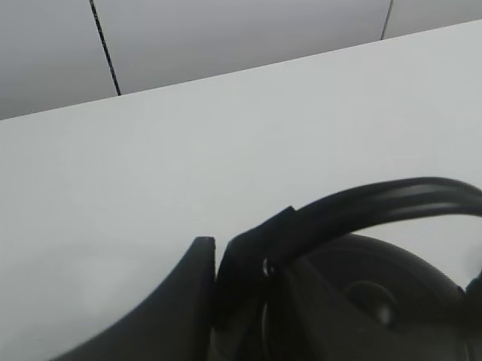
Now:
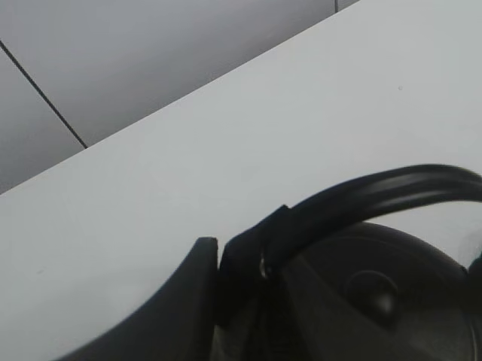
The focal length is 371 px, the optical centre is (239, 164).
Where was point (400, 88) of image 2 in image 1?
[433, 112]
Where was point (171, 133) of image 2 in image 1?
[210, 98]
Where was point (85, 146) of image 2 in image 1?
[119, 93]
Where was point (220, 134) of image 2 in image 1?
[257, 111]
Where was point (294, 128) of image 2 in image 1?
[329, 121]
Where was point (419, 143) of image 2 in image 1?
[444, 160]
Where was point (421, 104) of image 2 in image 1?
[450, 129]
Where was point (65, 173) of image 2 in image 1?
[100, 108]
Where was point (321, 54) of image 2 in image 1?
[364, 67]
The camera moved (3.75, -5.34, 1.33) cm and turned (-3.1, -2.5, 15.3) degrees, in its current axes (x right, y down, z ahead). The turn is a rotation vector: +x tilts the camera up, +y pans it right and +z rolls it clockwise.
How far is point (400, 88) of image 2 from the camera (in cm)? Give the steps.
In image 1: (433, 112)
Lens distortion: small
With the camera's turn undone = (433, 112) rotated by (3.1, 2.5, -15.3) degrees = (432, 37)
Parallax in y = 37 - 88 = -51 px
Pixels from centre = 37 - 164 = -127 px
Depth = (focal length * move down - pixels from centre * move ahead) / parallax = (371 * (-5.34) - (-127) * 1.33) / (-51) = (-1981.14 - (-168.91)) / (-51) = -1812.23 / (-51) = 35.5 cm
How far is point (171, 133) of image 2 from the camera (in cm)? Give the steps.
In image 1: (210, 98)
Lens distortion: small
With the camera's turn undone = (210, 98) rotated by (3.1, 2.5, -15.3) degrees = (207, 86)
Parallax in y = 86 - 133 = -47 px
Pixels from centre = 86 - 164 = -78 px
Depth = (focal length * move down - pixels from centre * move ahead) / parallax = (371 * (-5.34) - (-78) * 1.33) / (-47) = (-1981.14 - (-103.74)) / (-47) = -1877.4 / (-47) = 39.9 cm
